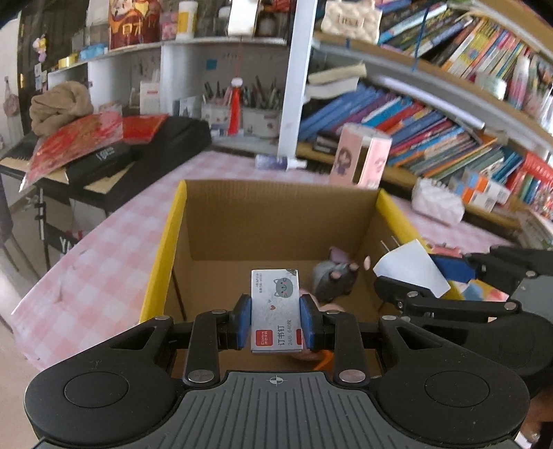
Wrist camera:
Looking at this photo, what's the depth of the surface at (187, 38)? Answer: 0.521 m
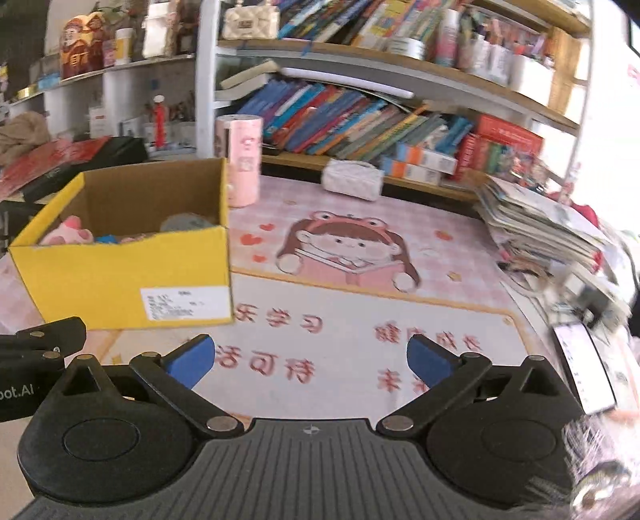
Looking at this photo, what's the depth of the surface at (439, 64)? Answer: 0.513 m
